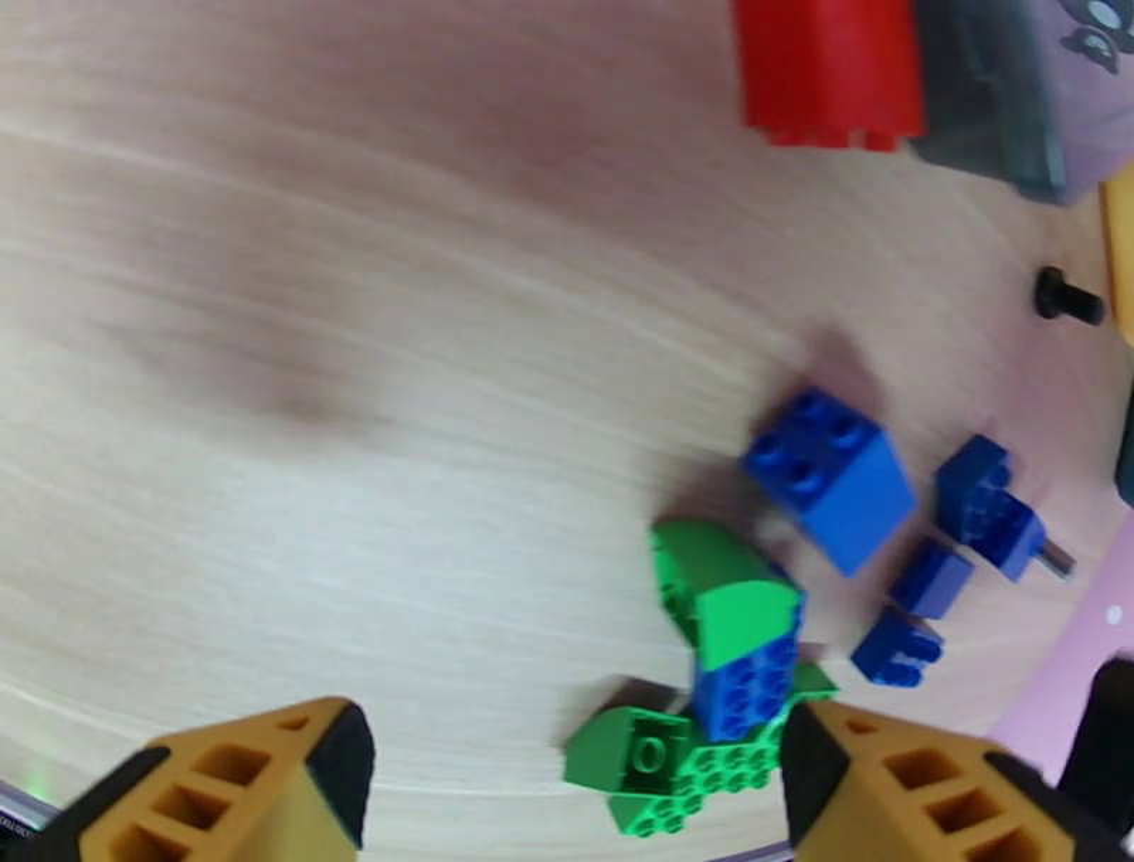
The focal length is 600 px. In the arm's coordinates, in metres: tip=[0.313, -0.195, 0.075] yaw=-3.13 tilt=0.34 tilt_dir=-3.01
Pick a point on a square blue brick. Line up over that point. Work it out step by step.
Square blue brick: at (828, 475)
Where the gripper would land: (488, 526)
Offset right in the picture ≈ 0.079 m
Offset up in the picture ≈ 0.016 m
Picture right, in the arm's axes = (cos(yaw), sin(yaw)) = (cos(-3.13), sin(-3.13)) = (-1.000, -0.012)
Picture up, in the arm's axes = (-sin(yaw), cos(yaw)) = (0.012, -1.000)
Move = offset right * picture right + offset up * picture up = 0.079 * (-1.000, -0.012) + 0.016 * (0.012, -1.000) = (-0.079, -0.017) m
Goal = tip + move = (0.313, -0.195) + (-0.079, -0.017) = (0.234, -0.212) m
Length of the move = sqrt((-0.079)^2 + (-0.017)^2) = 0.081 m
Lined up to begin with (within 0.02 m)? 0.081 >= 0.02, so no
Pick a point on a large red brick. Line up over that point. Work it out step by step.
Large red brick: at (828, 64)
Where the gripper would land: (488, 526)
Offset right in the picture ≈ 0.063 m
Offset up in the picture ≈ 0.112 m
Picture right, in the arm's axes = (cos(yaw), sin(yaw)) = (cos(-3.13), sin(-3.13)) = (-1.000, -0.012)
Picture up, in the arm's axes = (-sin(yaw), cos(yaw)) = (0.012, -1.000)
Move = offset right * picture right + offset up * picture up = 0.063 * (-1.000, -0.012) + 0.112 * (0.012, -1.000) = (-0.062, -0.113) m
Goal = tip + move = (0.313, -0.195) + (-0.062, -0.113) = (0.251, -0.308) m
Length of the move = sqrt((-0.062)^2 + (-0.113)^2) = 0.129 m
Lined up to begin with (within 0.02 m)? 0.129 >= 0.02, so no
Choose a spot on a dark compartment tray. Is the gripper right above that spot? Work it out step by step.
Dark compartment tray: at (991, 99)
Where the gripper would land: (488, 526)
Offset right in the picture ≈ 0.110 m
Offset up in the picture ≈ 0.118 m
Picture right, in the arm's axes = (cos(yaw), sin(yaw)) = (cos(-3.13), sin(-3.13)) = (-1.000, -0.012)
Picture up, in the arm's axes = (-sin(yaw), cos(yaw)) = (0.012, -1.000)
Move = offset right * picture right + offset up * picture up = 0.110 * (-1.000, -0.012) + 0.118 * (0.012, -1.000) = (-0.109, -0.119) m
Goal = tip + move = (0.313, -0.195) + (-0.109, -0.119) = (0.204, -0.314) m
Length of the move = sqrt((-0.109)^2 + (-0.119)^2) = 0.161 m
Lined up (within 0.02 m)? 0.161 >= 0.02, so no
